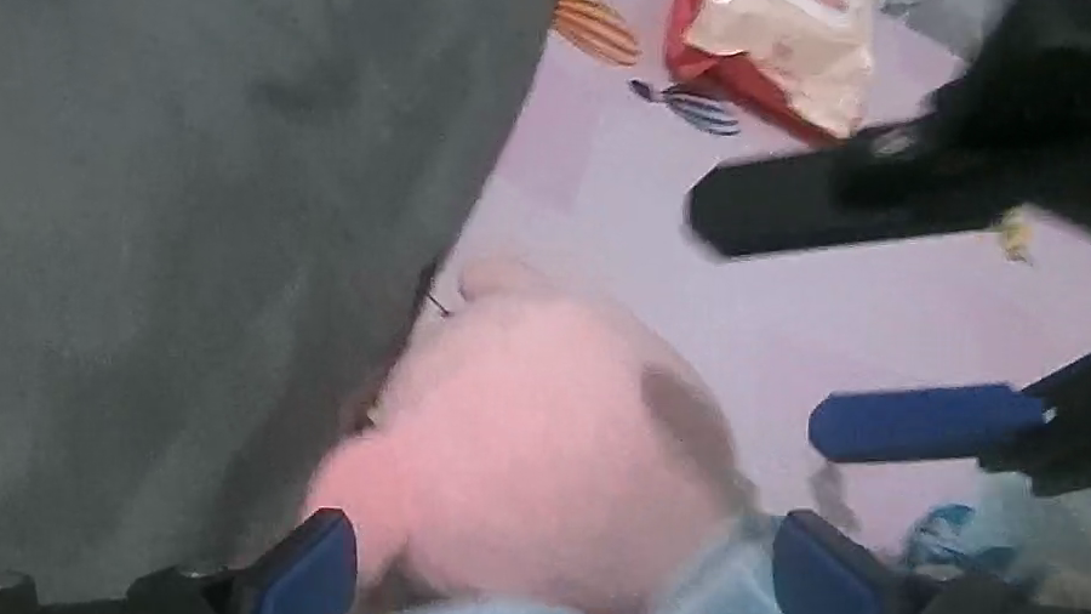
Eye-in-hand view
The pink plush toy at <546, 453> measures 0.076 meters across.
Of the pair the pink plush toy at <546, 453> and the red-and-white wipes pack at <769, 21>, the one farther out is the red-and-white wipes pack.
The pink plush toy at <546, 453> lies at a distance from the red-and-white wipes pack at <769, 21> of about 0.329 meters.
